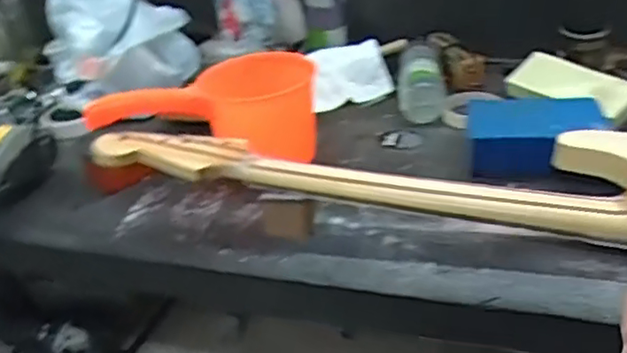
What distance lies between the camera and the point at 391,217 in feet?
2.216

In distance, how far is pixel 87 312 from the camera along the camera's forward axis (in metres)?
1.417

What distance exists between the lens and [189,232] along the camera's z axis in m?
0.729

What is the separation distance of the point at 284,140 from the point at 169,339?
0.855 meters

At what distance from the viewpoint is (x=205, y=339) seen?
1448 mm

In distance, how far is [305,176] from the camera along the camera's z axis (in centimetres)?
65.9

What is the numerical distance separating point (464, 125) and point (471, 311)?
327 millimetres

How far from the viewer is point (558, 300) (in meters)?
0.567

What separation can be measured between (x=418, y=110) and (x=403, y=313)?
1.160 feet

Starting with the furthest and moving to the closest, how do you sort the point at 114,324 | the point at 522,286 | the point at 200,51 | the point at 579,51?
the point at 114,324 > the point at 200,51 > the point at 579,51 > the point at 522,286

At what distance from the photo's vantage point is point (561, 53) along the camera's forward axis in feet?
2.885

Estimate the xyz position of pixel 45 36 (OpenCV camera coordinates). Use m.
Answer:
(-0.580, -0.302, 1.310)

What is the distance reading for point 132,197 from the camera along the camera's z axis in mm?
790

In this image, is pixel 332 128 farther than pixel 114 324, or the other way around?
pixel 114 324

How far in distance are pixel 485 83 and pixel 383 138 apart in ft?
0.693

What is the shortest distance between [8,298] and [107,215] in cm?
90.2

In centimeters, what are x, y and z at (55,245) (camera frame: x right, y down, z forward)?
(-31.2, 8.3, 73.2)

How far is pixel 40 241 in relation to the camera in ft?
2.435

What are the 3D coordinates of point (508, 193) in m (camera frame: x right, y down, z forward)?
(0.195, 0.017, 0.603)

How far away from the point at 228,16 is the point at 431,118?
489 mm

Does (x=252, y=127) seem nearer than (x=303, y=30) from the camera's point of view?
Yes

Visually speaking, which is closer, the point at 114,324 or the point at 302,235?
the point at 302,235

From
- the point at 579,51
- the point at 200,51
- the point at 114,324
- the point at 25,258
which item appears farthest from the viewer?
the point at 114,324
